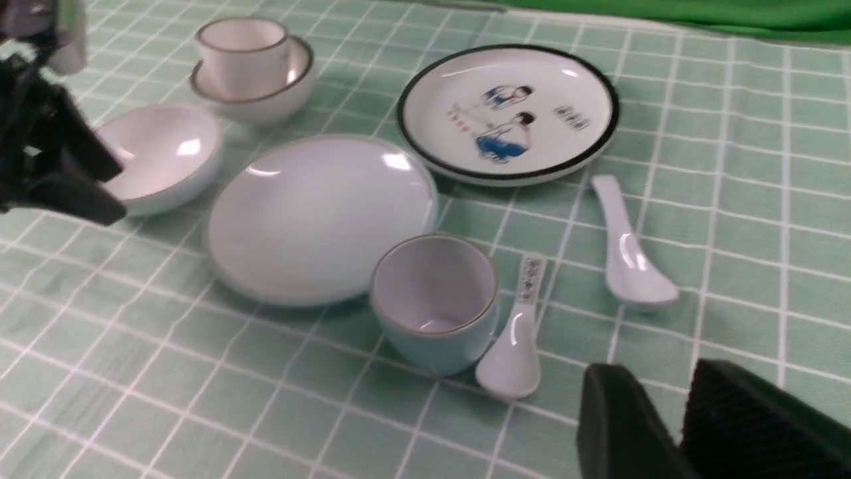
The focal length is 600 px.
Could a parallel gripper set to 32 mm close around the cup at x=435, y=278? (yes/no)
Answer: no
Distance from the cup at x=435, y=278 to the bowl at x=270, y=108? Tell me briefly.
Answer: approx 244 mm
